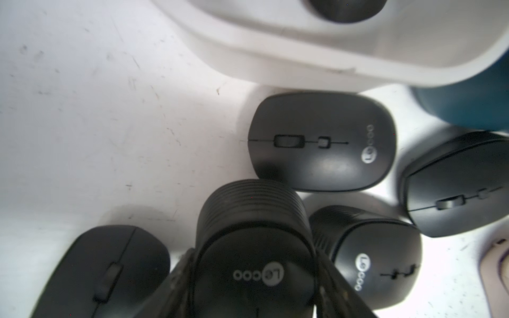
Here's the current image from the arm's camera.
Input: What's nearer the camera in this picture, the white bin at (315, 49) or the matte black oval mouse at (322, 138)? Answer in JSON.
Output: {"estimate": "white bin"}
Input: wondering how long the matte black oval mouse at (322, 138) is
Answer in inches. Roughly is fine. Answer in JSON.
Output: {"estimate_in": 3}
